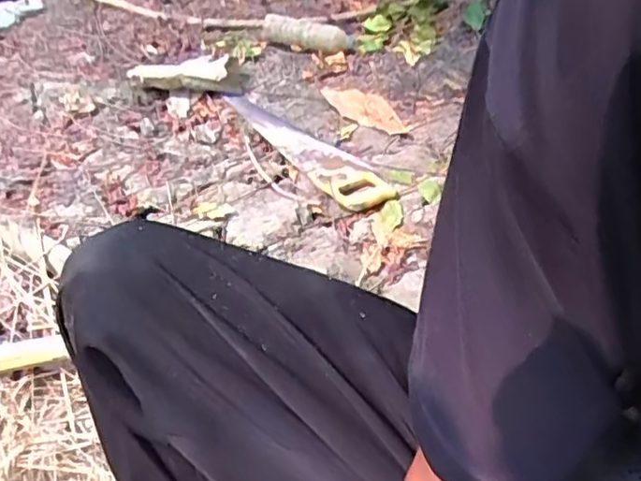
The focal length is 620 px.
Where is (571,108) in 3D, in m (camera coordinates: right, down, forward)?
(0.077, -0.041, 0.191)

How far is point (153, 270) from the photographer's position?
39.3cm

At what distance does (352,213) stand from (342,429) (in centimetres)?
75.1

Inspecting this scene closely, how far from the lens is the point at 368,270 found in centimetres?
104.8

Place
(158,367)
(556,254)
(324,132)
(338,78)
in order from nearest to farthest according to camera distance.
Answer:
(556,254) < (158,367) < (324,132) < (338,78)

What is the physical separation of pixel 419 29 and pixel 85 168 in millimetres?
931

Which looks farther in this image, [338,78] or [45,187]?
[338,78]

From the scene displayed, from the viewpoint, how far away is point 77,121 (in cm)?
135.1

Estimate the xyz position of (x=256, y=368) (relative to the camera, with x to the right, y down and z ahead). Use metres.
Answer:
(-0.041, 0.082, 0.397)

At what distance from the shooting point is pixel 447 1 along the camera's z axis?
171.8cm

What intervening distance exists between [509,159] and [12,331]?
847 millimetres

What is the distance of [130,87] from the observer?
1.435 metres

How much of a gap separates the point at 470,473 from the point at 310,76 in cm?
132.1

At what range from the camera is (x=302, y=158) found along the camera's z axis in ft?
4.105

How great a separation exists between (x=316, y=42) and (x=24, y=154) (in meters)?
0.734

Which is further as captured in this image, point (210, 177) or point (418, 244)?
point (210, 177)

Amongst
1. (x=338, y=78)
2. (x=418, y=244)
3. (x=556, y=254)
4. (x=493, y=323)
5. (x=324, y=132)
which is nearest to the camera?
(x=556, y=254)

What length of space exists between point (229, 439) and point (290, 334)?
77 mm

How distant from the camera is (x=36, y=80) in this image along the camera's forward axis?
153.8cm

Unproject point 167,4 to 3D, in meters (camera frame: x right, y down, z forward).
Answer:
(-0.420, -0.650, 1.712)

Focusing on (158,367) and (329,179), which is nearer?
(158,367)

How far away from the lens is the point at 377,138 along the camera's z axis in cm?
132.3

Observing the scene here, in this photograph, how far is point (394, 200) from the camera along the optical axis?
1.147 meters
